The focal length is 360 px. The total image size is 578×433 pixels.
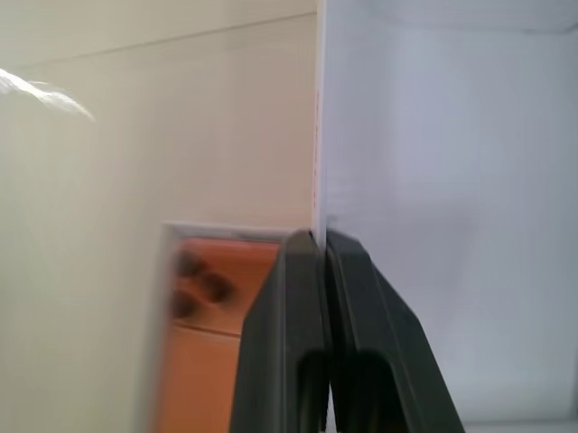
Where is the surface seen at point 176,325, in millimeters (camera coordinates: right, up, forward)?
(-54, -55, 179)

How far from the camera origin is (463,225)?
0.135 meters

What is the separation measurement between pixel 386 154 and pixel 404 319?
8.9cm

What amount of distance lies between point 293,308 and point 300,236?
0.025m

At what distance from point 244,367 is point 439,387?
3.2 cm

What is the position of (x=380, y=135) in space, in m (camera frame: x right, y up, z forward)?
(0.038, 0.032, 0.142)

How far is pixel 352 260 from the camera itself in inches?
2.90

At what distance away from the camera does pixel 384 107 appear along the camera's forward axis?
143mm

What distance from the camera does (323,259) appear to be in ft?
0.262

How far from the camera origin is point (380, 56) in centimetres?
14.5

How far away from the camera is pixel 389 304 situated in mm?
66

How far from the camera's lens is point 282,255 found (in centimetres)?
7.7

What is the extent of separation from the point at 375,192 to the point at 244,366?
96 millimetres

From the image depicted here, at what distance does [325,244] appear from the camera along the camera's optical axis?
8.2 centimetres

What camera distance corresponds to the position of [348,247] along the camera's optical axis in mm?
78

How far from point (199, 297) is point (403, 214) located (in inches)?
4.07

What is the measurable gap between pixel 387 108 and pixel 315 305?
0.104 m

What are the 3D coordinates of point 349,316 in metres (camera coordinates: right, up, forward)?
(0.011, -0.018, 0.063)
